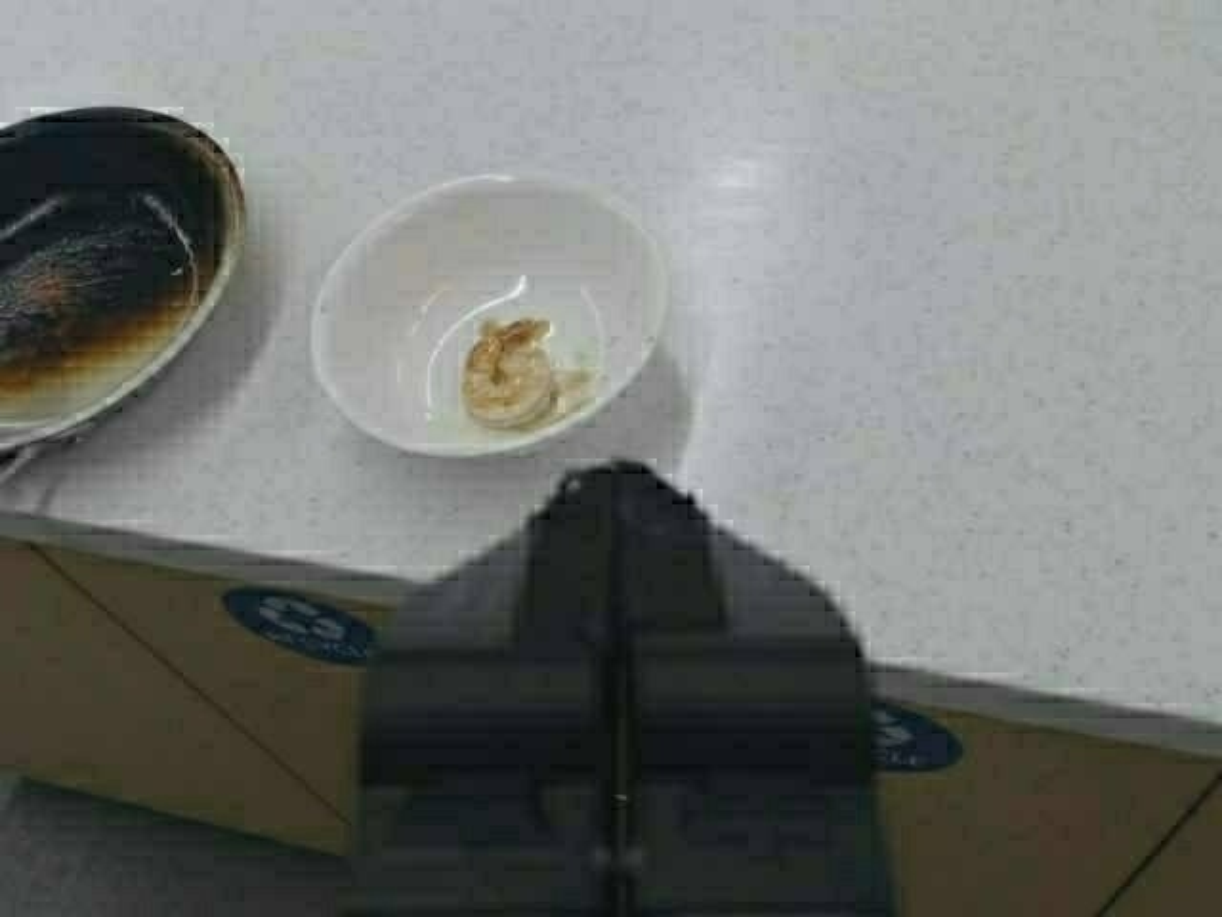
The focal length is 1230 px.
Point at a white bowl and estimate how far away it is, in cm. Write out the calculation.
Position in the image: (489, 247)
Edges: (314, 316), (663, 316)
Apparent size = 663 - 314 = 349 px
True size ≈ 13.7 cm
Distance = focal length · true size / apparent size = 1230 · 13.7 / 349 = 48.3 cm
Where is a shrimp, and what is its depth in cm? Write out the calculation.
Position in the image: (506, 377)
Edges: (464, 374), (552, 374)
Apparent size = 552 - 464 = 88 px
True size ≈ 3.5 cm
Distance = focal length · true size / apparent size = 1230 · 3.5 / 88 = 48.9 cm
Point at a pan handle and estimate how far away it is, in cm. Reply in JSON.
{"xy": [10, 463], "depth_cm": 50.2}
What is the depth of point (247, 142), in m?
0.591
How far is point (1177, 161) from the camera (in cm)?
52.9
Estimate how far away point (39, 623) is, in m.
0.720
